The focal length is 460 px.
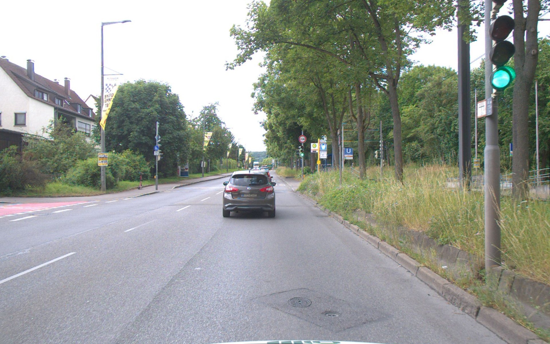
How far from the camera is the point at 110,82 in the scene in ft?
102

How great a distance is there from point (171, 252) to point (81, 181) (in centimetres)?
2604

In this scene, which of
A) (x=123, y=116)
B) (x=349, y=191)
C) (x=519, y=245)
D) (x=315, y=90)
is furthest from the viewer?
(x=123, y=116)

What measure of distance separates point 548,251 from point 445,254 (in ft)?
8.07

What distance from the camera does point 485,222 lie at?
607cm

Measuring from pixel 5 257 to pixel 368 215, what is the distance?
873 cm

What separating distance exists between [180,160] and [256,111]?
27984 millimetres

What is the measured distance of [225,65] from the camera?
53.6 feet

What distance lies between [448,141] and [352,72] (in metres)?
36.1

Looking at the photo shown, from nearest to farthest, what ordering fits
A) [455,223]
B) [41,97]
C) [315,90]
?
[455,223], [315,90], [41,97]

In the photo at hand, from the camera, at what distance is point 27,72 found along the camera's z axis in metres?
52.3

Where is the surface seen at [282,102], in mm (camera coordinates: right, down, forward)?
(196, -4220, 30881)

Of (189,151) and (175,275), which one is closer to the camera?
(175,275)

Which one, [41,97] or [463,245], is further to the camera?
[41,97]

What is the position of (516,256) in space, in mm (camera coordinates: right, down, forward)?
(2730, 960, 5330)

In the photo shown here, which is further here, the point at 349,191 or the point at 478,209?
the point at 349,191

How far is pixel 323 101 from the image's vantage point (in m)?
30.2

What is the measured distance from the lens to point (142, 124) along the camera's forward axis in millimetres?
45146

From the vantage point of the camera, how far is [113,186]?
33.9 meters

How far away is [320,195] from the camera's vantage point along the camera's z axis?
23.1 m

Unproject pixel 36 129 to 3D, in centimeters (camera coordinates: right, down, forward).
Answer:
(-2411, -377, 4593)

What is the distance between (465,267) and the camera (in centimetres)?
590

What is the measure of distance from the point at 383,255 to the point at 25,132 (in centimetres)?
4632
